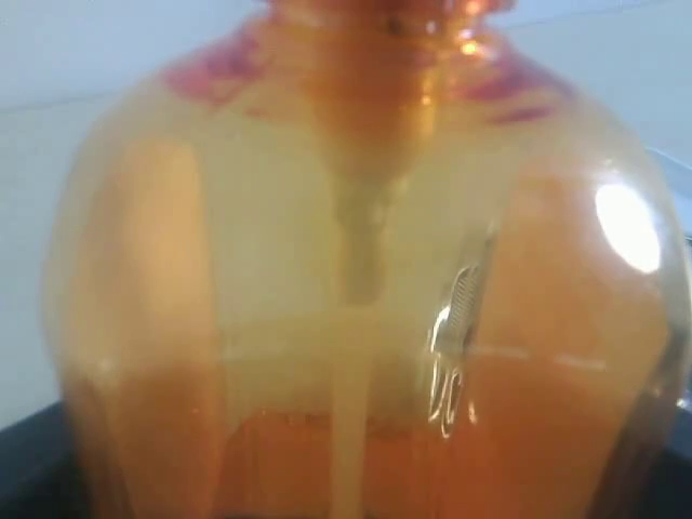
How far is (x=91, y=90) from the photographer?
505 millimetres

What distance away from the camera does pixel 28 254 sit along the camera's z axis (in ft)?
1.193

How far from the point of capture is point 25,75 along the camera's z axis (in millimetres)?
477

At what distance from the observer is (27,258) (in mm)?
360

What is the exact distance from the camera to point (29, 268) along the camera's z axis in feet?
1.165

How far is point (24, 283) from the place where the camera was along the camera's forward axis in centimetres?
34.5
